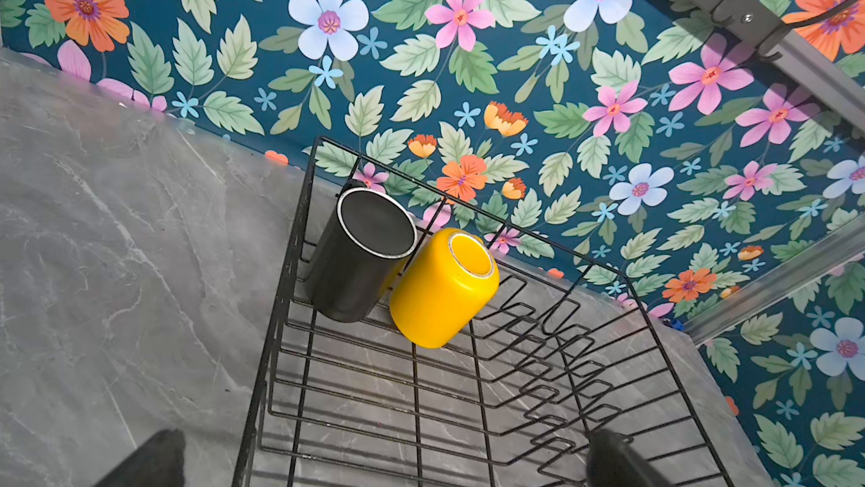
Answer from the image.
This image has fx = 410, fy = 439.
teleop here, will the black mug at x=368, y=236 fit between the pads at 5 centimetres open? Write 1 for yes and 0 for no. Answer: 0
Please give distance of the rack at x=412, y=458 from the black mug at x=368, y=236. Measure in cm. Answer: Approx. 19.5 centimetres.
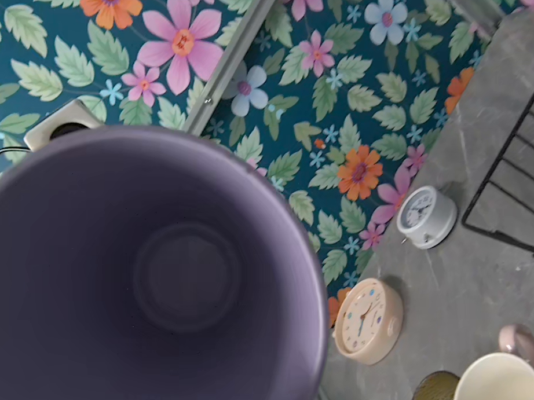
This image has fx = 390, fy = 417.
teleop here, will the white clock at x=427, y=213 fit between the pads at 5 centimetres open? Write 1 for yes and 0 for no. Answer: 0
